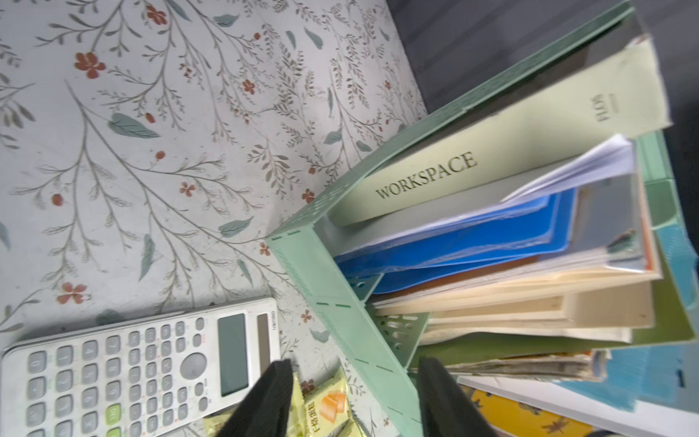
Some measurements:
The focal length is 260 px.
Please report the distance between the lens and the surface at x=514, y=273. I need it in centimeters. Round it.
Approx. 17 centimeters
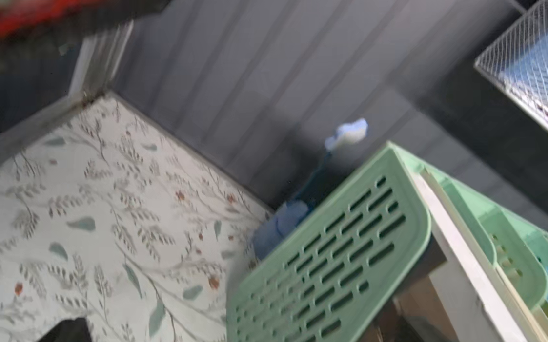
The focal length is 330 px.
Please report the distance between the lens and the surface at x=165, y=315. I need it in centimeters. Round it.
Approx. 36 centimeters
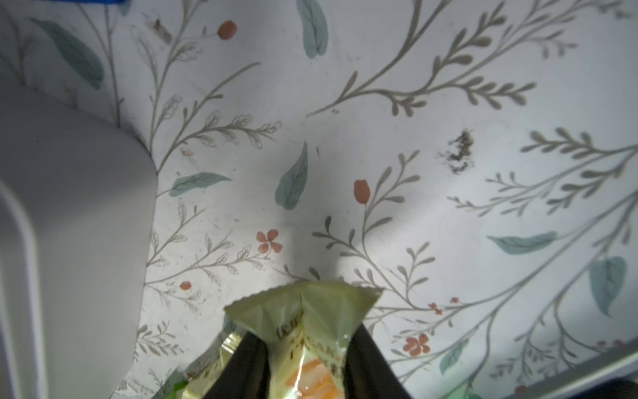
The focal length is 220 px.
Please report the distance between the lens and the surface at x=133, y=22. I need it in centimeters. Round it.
Approx. 9 centimeters
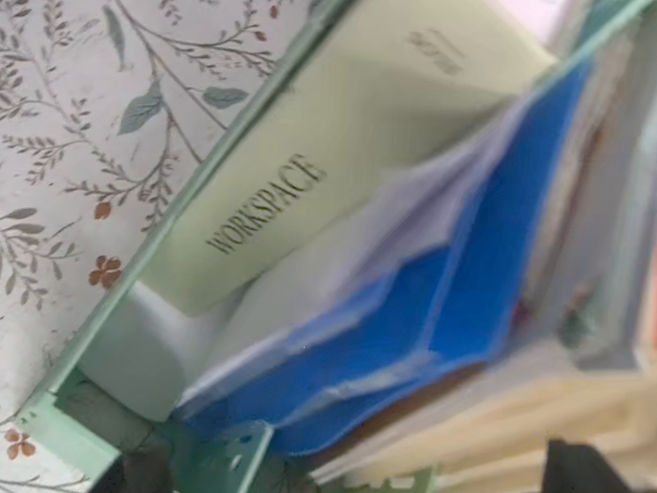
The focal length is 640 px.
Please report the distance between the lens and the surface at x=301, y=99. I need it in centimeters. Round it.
Approx. 18 centimeters
